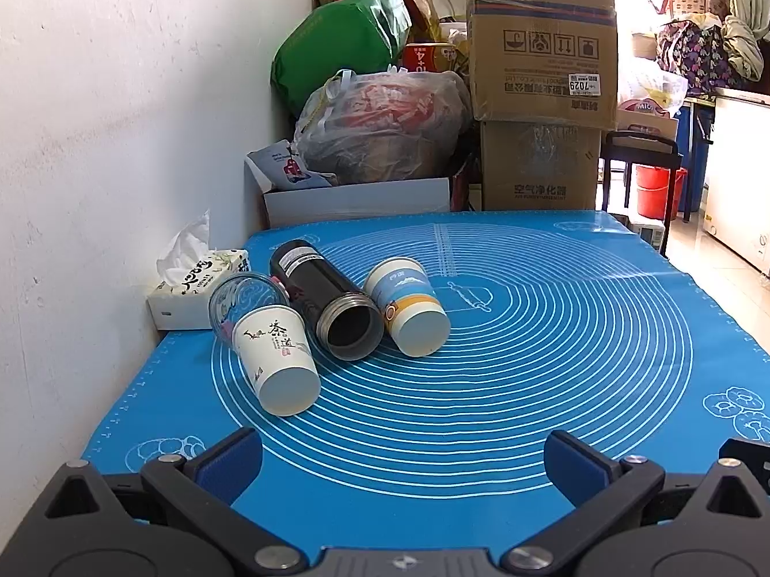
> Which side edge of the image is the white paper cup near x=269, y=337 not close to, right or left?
Right.
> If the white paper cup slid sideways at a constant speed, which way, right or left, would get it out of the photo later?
Right.
